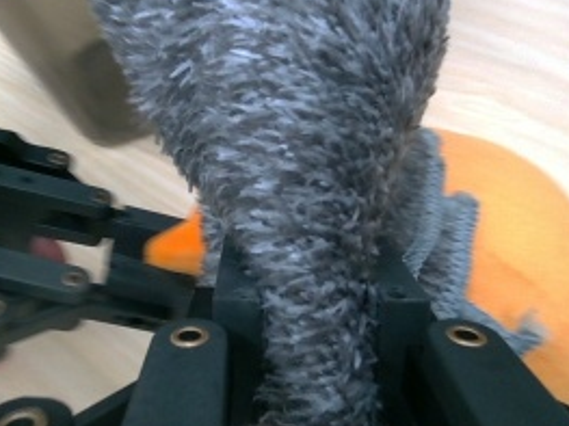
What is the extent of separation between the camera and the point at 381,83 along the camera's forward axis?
0.076 meters

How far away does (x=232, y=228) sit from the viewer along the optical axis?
3.20 inches

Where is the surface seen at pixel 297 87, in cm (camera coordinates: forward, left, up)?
(7.4, -0.2, 1.9)

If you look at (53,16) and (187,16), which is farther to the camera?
(53,16)

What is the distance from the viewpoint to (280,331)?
7.7 cm

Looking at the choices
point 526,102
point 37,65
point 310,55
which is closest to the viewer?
point 310,55

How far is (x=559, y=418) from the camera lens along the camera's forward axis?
0.053 m

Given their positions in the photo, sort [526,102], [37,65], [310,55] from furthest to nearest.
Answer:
[526,102]
[37,65]
[310,55]

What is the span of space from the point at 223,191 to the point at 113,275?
2.85 inches

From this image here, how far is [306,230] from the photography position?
76 mm

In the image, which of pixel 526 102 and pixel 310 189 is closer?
pixel 310 189

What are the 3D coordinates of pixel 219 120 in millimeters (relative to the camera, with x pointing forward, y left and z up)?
(77, 11, 15)

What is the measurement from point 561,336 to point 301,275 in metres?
0.084

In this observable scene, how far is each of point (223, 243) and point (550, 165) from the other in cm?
23.8

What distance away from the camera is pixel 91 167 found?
0.294 metres

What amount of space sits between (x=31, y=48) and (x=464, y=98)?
248 mm

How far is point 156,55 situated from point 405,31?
0.135ft

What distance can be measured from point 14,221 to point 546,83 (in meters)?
0.305

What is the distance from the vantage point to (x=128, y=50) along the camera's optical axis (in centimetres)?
8.3

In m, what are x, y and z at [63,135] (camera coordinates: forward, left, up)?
(0.313, 0.150, 0.053)

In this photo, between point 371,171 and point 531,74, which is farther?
point 531,74

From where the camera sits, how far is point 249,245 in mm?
78

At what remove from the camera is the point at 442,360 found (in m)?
0.065
